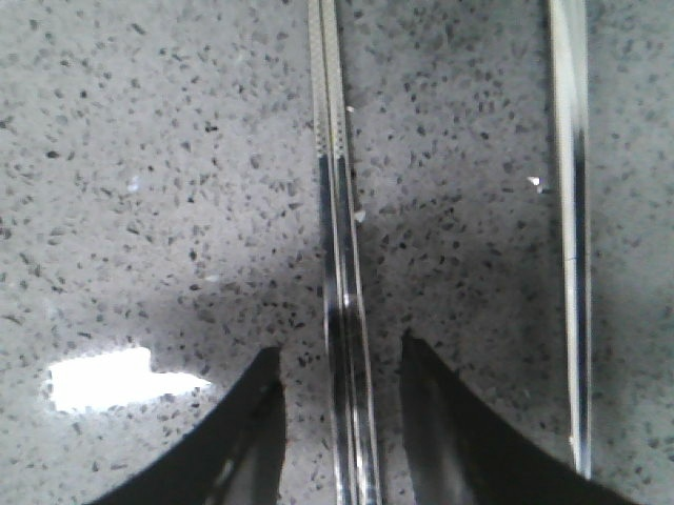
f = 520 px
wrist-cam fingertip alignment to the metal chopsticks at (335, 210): Left: 0.003 m, then up: 0.031 m
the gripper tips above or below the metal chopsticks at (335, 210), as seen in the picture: Below
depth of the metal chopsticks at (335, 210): 0.134 m
